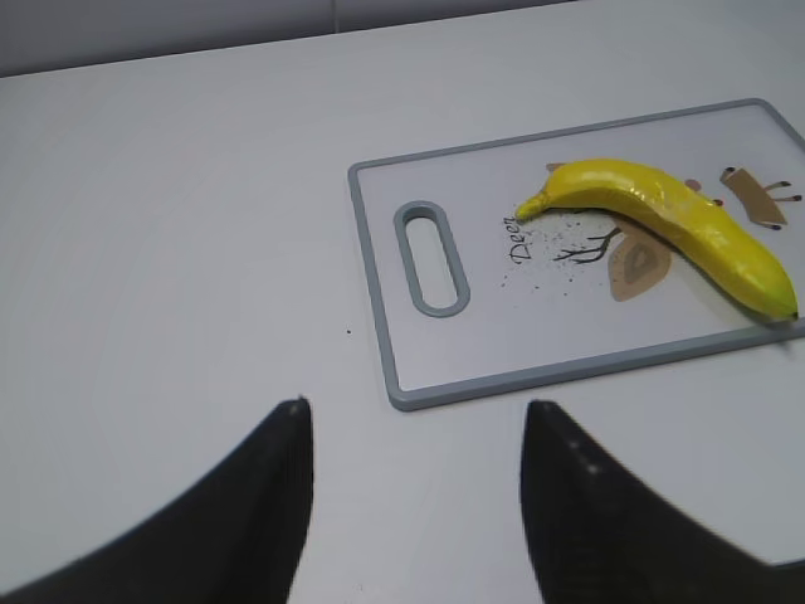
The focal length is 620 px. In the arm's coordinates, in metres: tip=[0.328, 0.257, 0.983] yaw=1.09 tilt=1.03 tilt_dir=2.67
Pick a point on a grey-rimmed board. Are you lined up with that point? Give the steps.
Grey-rimmed board: pixel (541, 320)
Going straight down, the gripper lands: below the image
Offset right in the image ~ 0.083 m
Offset up in the image ~ 0.184 m
Image right, in the arm's axes = (cos(yaw), sin(yaw)) = (cos(1.09), sin(1.09)) = (0.462, 0.887)
Image up, in the arm's axes = (-sin(yaw), cos(yaw)) = (-0.887, 0.462)
Move = offset right * image right + offset up * image up = 0.083 * (0.462, 0.887) + 0.184 * (-0.887, 0.462) = (-0.125, 0.159) m
New position = tip + move = (0.328, 0.257) + (-0.125, 0.159) = (0.203, 0.416) m
Length of the move = sqrt((-0.125)**2 + 0.159**2) = 0.202 m
Lined up (within 0.02 m)? 0.202 >= 0.02, so no
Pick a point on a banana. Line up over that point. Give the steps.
Banana: pixel (638, 191)
Going straight down, the gripper lands: below the image
Offset right in the image ~ 0.156 m
Offset up in the image ~ 0.272 m
Image right, in the arm's axes = (cos(yaw), sin(yaw)) = (cos(1.09), sin(1.09)) = (0.462, 0.887)
Image up, in the arm's axes = (-sin(yaw), cos(yaw)) = (-0.887, 0.462)
Move = offset right * image right + offset up * image up = 0.156 * (0.462, 0.887) + 0.272 * (-0.887, 0.462) = (-0.169, 0.264) m
New position = tip + move = (0.328, 0.257) + (-0.169, 0.264) = (0.159, 0.521) m
Length of the move = sqrt((-0.169)**2 + 0.264**2) = 0.313 m
Already lined up (within 0.02 m)? 0.313 >= 0.02, so no
